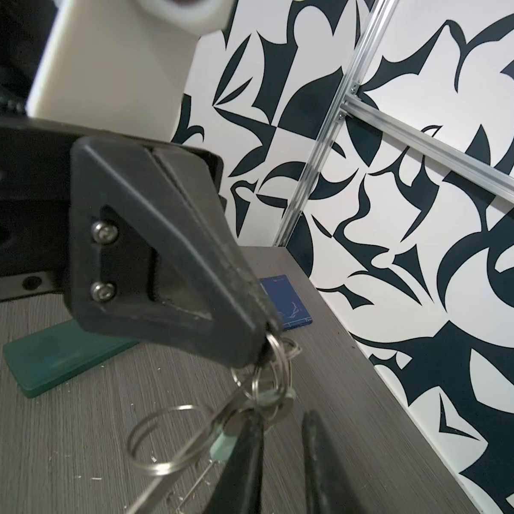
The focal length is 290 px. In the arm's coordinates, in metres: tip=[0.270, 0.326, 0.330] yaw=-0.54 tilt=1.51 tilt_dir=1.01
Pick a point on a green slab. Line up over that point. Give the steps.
Green slab: at (46, 357)
Going straight down, the gripper lands at: (282, 424)
Offset right in the picture: about -0.205 m
Offset up in the picture: about 0.201 m
Picture right, in the arm's axes = (cos(yaw), sin(yaw)) = (cos(-0.54), sin(-0.54)) = (0.858, -0.514)
Picture up, in the arm's axes = (-sin(yaw), cos(yaw)) = (0.514, 0.858)
Move = offset right * picture right + offset up * picture up = -0.205 * (0.858, -0.514) + 0.201 * (0.514, 0.858) = (-0.073, 0.278) m
New position = tip + move = (0.270, 0.326) + (-0.073, 0.278) = (0.197, 0.604) m
Length of the move = sqrt((-0.073)^2 + 0.278^2) = 0.287 m
Lined up already (within 0.02 m)? 0.287 >= 0.02, so no
